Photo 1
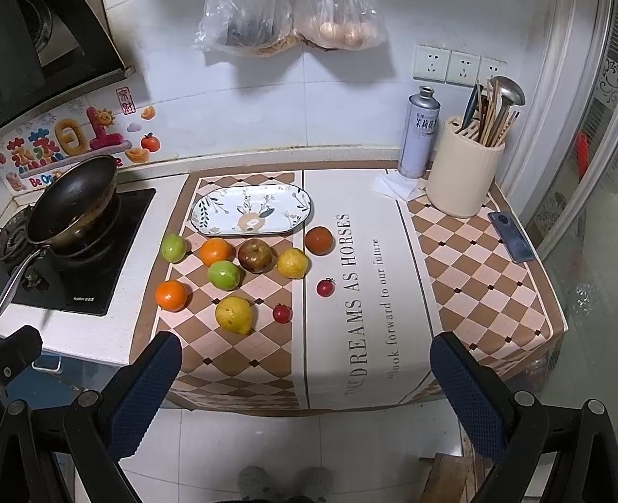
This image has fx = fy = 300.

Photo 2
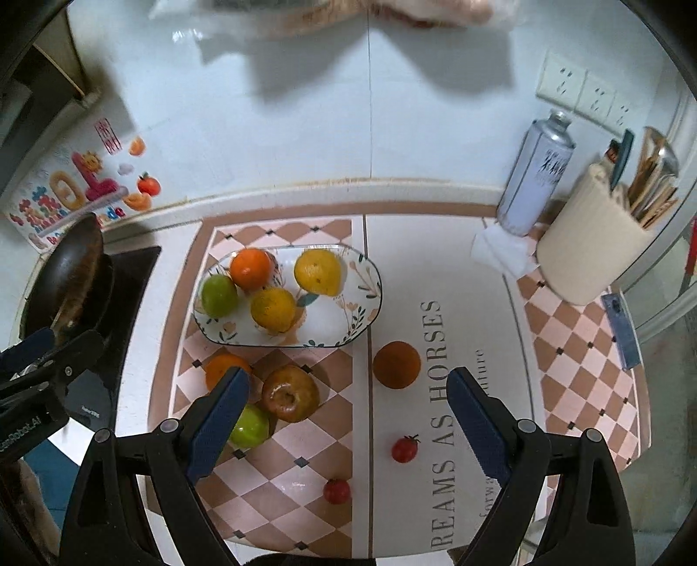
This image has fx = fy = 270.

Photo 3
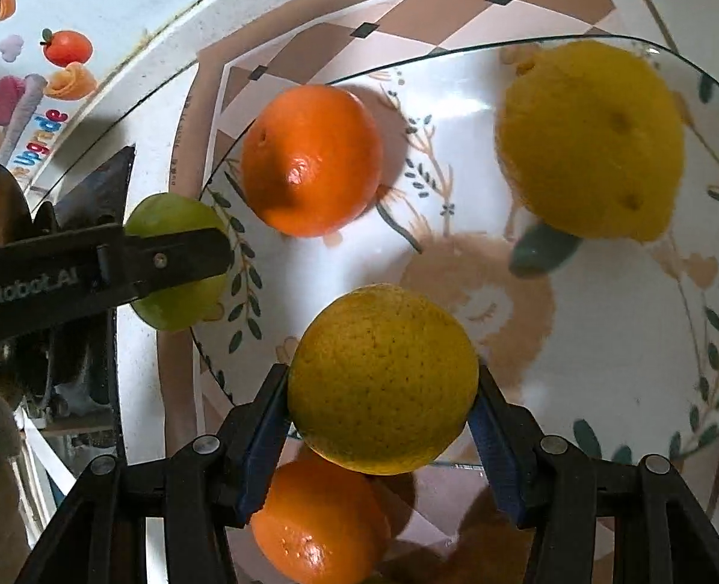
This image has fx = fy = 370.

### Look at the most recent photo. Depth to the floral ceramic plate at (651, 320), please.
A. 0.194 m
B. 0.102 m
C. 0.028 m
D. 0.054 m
B

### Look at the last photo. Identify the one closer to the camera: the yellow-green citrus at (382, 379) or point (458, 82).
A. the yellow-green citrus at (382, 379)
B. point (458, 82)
A

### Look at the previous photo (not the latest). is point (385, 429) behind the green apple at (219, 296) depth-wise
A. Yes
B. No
B

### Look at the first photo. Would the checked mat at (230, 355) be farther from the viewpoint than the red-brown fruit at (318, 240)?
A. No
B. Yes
A

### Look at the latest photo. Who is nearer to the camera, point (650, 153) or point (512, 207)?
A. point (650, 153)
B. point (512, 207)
A

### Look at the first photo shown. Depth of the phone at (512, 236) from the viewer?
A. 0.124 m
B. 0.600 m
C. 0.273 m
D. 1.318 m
B

